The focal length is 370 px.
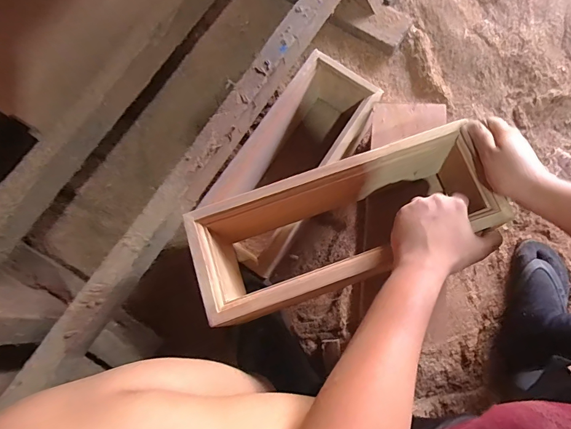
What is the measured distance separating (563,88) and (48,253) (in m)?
1.085

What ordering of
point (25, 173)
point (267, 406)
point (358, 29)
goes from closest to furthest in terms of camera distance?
point (267, 406), point (25, 173), point (358, 29)

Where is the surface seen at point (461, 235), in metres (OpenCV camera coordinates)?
(0.205, 0.024, 0.408)

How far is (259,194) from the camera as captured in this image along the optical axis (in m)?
0.504

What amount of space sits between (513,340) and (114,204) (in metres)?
0.799

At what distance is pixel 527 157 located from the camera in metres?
0.405

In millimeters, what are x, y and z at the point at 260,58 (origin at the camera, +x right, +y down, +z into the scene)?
(-34, -232, 572)

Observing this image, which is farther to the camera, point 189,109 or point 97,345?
point 189,109

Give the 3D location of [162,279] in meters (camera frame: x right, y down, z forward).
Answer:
(-0.219, 0.119, 0.715)

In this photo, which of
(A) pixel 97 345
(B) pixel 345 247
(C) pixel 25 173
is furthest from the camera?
(B) pixel 345 247

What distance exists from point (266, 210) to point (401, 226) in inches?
7.33

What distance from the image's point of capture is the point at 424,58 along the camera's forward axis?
782 mm

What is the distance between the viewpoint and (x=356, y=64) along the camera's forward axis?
31.73 inches

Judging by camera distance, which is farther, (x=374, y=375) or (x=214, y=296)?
(x=214, y=296)

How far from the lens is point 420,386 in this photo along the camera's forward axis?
25.10 inches

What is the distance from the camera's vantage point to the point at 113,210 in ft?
2.515

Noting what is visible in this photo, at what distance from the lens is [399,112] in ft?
2.069

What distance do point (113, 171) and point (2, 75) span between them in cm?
22.8

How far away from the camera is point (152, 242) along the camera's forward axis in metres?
0.538

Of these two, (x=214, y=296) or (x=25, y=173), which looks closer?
(x=214, y=296)

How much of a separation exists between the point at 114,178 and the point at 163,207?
0.285 metres

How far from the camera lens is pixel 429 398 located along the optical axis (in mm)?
632

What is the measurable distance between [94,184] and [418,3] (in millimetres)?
782
